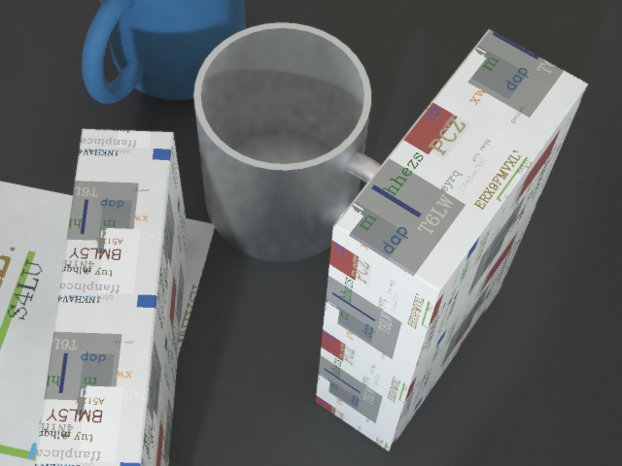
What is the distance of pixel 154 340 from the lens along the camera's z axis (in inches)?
16.86

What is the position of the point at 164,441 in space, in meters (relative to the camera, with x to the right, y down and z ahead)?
(-0.062, 0.088, 0.478)

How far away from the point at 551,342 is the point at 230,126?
0.18 meters

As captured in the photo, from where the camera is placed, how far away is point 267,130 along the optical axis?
1.885 ft

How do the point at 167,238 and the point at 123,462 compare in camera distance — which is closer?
the point at 123,462

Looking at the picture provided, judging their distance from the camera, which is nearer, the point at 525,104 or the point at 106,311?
the point at 525,104

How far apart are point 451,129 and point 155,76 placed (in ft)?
0.77

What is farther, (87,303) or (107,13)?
(107,13)

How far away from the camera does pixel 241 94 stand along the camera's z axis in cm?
53.7

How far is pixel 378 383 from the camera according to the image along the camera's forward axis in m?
0.45

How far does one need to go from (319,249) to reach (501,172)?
0.19 m

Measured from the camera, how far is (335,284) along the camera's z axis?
0.40 m

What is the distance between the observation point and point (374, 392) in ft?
1.49

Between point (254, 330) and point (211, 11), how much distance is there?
15.2 cm

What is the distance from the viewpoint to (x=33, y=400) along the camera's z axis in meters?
0.51

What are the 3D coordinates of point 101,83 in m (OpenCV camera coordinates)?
(-0.098, -0.070, 0.527)

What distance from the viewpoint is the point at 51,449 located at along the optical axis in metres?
0.40
